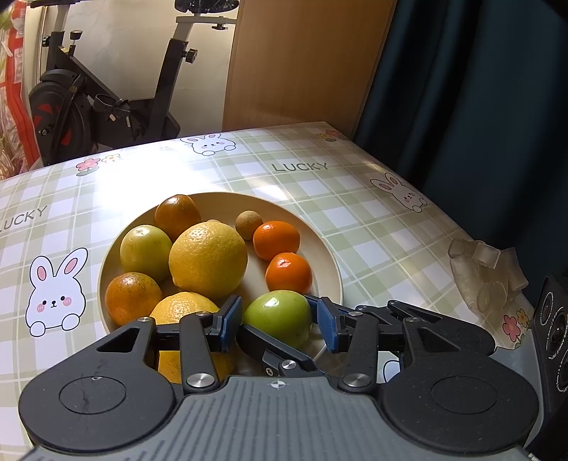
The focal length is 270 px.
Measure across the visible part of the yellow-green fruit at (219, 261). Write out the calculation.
Real size ~ 5.3 cm
Edge pixels: (172, 247), (245, 269)
Size in pixels = sqrt((245 - 172)**2 + (269 - 247)**2) = 76 px
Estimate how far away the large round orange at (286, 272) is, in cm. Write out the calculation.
Real size ~ 3.4 cm
Edge pixels: (266, 270), (312, 275)
Size in pixels = sqrt((312 - 266)**2 + (275 - 270)**2) = 46 px
Depth = focal length * real size / size in pixels = 270 * 3.4 / 46 = 20.0 cm
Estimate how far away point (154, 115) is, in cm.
80.0
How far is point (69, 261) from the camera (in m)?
0.191
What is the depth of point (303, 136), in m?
0.457
